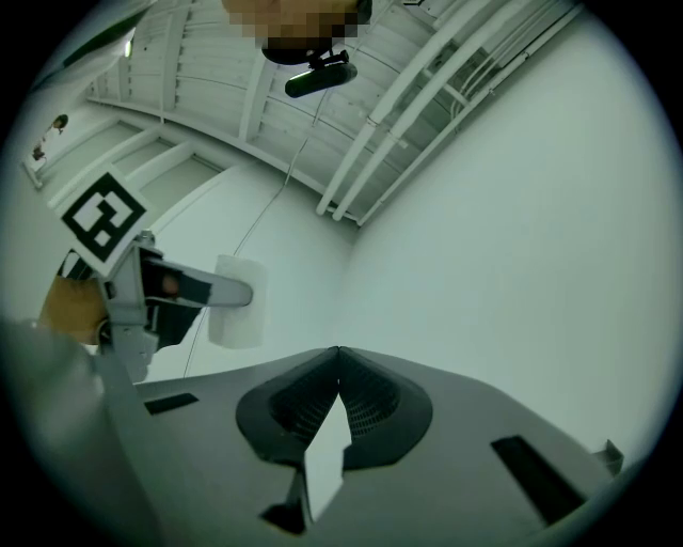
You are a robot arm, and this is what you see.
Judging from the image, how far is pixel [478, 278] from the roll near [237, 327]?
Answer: Approx. 49.0 centimeters
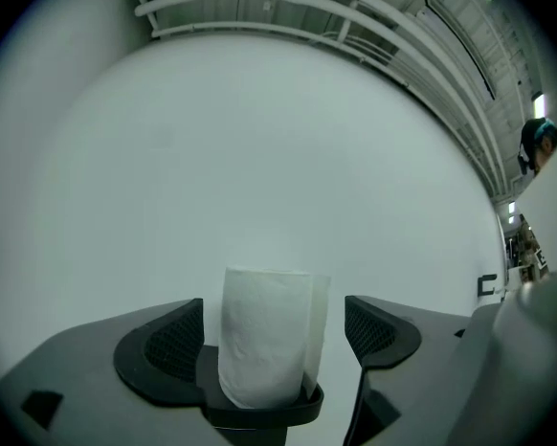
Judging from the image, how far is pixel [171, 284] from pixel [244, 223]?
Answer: Approx. 10.6 centimeters
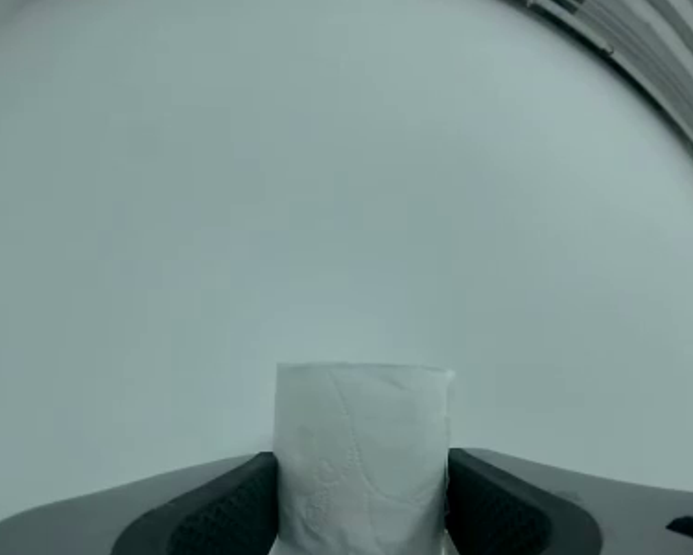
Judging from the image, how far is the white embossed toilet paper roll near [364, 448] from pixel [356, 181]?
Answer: Approx. 17.9 centimeters
